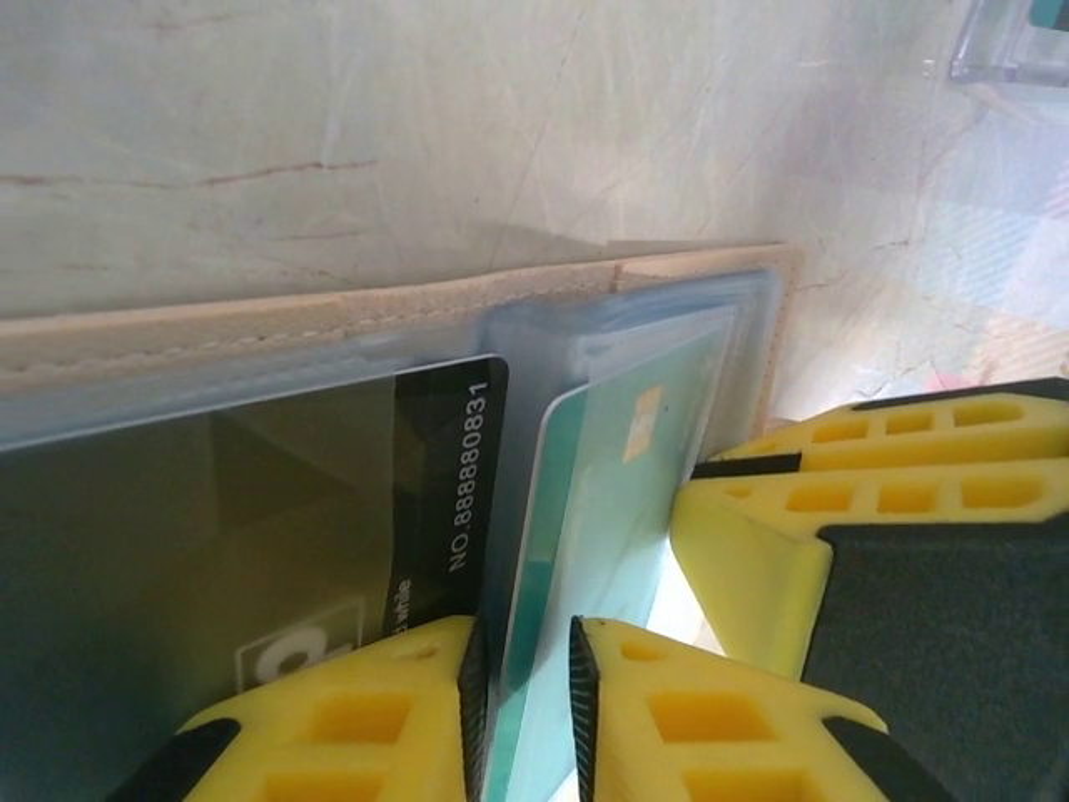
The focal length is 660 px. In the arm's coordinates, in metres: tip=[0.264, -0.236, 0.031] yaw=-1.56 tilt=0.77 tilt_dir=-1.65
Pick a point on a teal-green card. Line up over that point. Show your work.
Teal-green card: pixel (610, 485)
Spot straight below the gripper: (518, 641)
Offset right in the picture ~ 0.020 m
Offset up in the picture ~ 0.017 m
Picture right, in the arm's axes = (cos(yaw), sin(yaw)) = (cos(-1.56), sin(-1.56)) = (0.011, -1.000)
Picture up, in the arm's axes = (-sin(yaw), cos(yaw)) = (1.000, 0.011)
Move = offset right * picture right + offset up * picture up = 0.020 * (0.011, -1.000) + 0.017 * (1.000, 0.011) = (0.017, -0.020) m
Target = tip + move = (0.264, -0.236) + (0.017, -0.020) = (0.281, -0.256) m
Length of the move = sqrt(0.017**2 + (-0.020)**2) = 0.026 m
Lined up before moving (within 0.02 m)? 0.026 >= 0.02, so no
